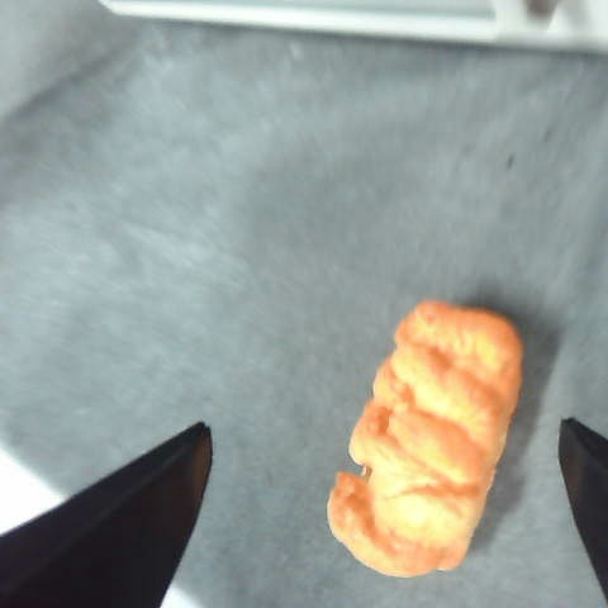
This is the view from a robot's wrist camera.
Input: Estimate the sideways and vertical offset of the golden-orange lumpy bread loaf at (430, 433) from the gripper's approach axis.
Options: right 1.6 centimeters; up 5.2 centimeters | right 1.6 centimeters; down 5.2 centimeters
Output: right 1.6 centimeters; down 5.2 centimeters
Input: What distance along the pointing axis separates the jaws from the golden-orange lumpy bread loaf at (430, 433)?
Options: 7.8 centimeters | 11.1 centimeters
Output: 7.8 centimeters
